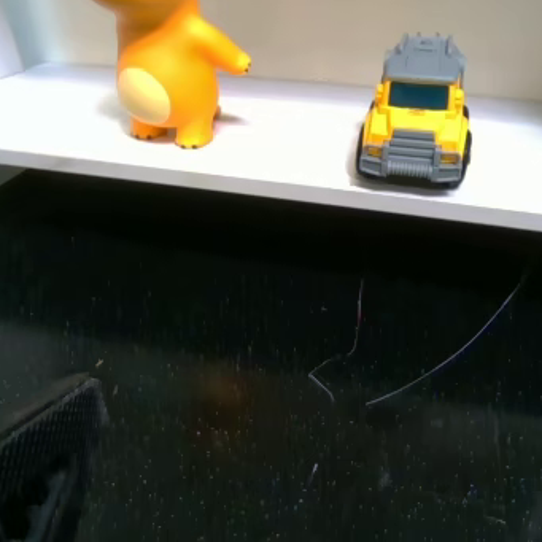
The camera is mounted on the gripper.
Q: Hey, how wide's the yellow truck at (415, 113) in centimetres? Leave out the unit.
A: 5.1
